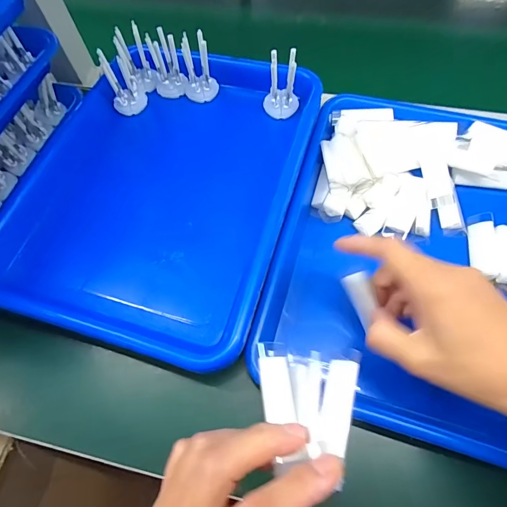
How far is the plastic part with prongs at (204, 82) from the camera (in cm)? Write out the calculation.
Opposite edges: (197, 30), (204, 103)
Actual size ≈ 8.0 cm
Size in the image = √((204 − 197)² + (103 − 30)²) = 73 px
Focal length ≈ 360 px
Depth = focal length × actual size ÷ size in the image = 360 × 8.0 ÷ 73 = 39.5 cm
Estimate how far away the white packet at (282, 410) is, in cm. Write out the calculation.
Opposite edges: (263, 343), (284, 473)
Actual size ≈ 7.7 cm
Size in the image = √((284 − 263)² + (473 − 343)²) = 132 px
Depth = focal length × actual size ÷ size in the image = 360 × 7.7 ÷ 132 = 21.0 cm
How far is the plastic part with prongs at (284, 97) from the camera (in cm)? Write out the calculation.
Opposite edges: (276, 49), (280, 120)
Actual size ≈ 7.3 cm
Size in the image = √((280 − 276)² + (120 − 49)²) = 71 px
Depth = focal length × actual size ÷ size in the image = 360 × 7.3 ÷ 71 = 37.0 cm
